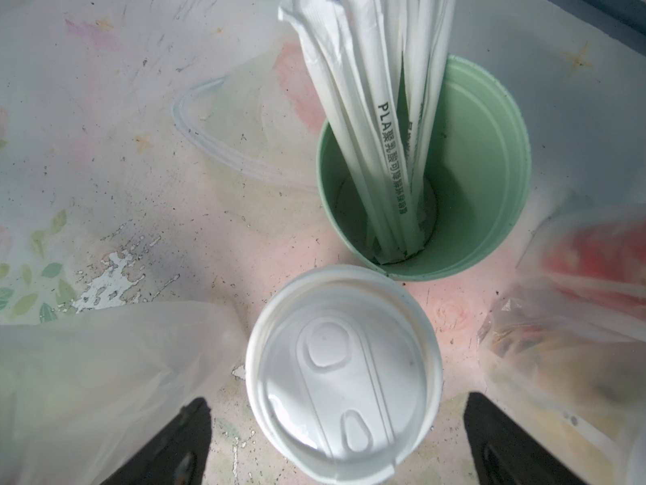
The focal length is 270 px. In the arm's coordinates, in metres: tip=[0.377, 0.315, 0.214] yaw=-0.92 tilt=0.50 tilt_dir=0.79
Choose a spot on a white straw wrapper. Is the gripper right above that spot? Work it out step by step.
White straw wrapper: pixel (390, 154)
Spot straight below the gripper: (335, 386)
Offset right in the picture ≈ 0.029 m
Offset up in the picture ≈ 0.106 m
Picture right, in the arm's axes = (cos(yaw), sin(yaw)) = (cos(-0.92), sin(-0.92)) = (0.606, -0.796)
Picture up, in the arm's axes = (-sin(yaw), cos(yaw)) = (0.796, 0.606)
Move = offset right · picture right + offset up · picture up = 0.029 · (0.606, -0.796) + 0.106 · (0.796, 0.606) = (0.102, 0.041) m
New position = tip + move = (0.377, 0.315) + (0.102, 0.041) = (0.479, 0.356) m
Distance to move = √(0.102² + 0.041²) = 0.110 m
Lined up (within 0.02 m)? 0.110 ≥ 0.02, so no
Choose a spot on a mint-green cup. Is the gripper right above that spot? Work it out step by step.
Mint-green cup: pixel (484, 176)
Spot straight below the gripper: (335, 386)
Offset right in the picture ≈ 0.090 m
Offset up in the picture ≈ 0.099 m
Picture right, in the arm's axes = (cos(yaw), sin(yaw)) = (cos(-0.92), sin(-0.92)) = (0.606, -0.796)
Picture up, in the arm's axes = (-sin(yaw), cos(yaw)) = (0.796, 0.606)
Move = offset right · picture right + offset up · picture up = 0.090 · (0.606, -0.796) + 0.099 · (0.796, 0.606) = (0.133, -0.012) m
New position = tip + move = (0.377, 0.315) + (0.133, -0.012) = (0.510, 0.303) m
Distance to move = √(0.133² + (-0.012)²) = 0.134 m
Lined up (within 0.02 m)? 0.134 ≥ 0.02, so no
